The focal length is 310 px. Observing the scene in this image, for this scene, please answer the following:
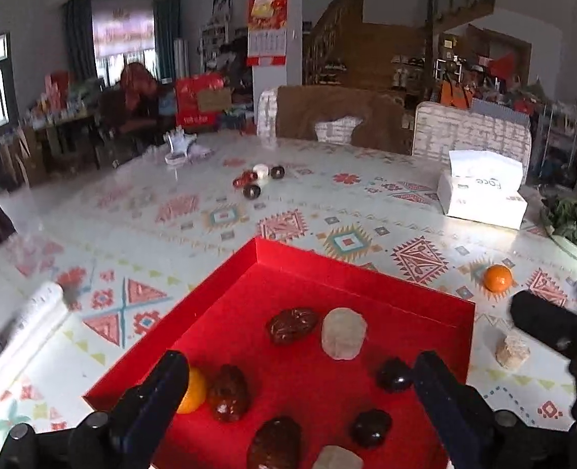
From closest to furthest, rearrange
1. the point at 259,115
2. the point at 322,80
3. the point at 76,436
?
1. the point at 76,436
2. the point at 259,115
3. the point at 322,80

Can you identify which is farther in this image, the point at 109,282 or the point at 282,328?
the point at 109,282

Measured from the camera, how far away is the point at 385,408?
0.188 meters

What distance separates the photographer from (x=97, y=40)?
12.036ft

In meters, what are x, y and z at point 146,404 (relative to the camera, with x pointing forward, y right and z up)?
(0.072, -0.041, -0.047)

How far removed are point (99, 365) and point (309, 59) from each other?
3625mm

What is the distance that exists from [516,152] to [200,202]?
35.96 inches

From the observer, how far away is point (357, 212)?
0.440 m

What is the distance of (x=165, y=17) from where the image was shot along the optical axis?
181.69 inches

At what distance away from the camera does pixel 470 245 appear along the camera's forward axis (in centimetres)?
36.7

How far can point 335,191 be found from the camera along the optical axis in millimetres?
501

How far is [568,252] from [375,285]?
1.229 feet

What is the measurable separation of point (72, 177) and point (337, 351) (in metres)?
3.747

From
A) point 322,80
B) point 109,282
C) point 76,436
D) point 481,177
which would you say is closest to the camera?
point 76,436

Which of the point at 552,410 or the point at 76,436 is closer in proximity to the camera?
the point at 76,436

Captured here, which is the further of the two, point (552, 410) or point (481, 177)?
point (481, 177)

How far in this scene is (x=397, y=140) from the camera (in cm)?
88.1

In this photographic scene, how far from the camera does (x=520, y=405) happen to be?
0.171m

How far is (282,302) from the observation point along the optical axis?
0.284 m

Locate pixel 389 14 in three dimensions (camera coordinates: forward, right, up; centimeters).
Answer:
(346.4, 135.9, 317.3)

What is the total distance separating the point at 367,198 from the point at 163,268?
319 mm

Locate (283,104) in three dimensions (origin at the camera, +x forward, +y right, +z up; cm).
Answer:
(93.7, -1.8, 41.8)

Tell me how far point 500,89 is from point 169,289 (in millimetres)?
3195
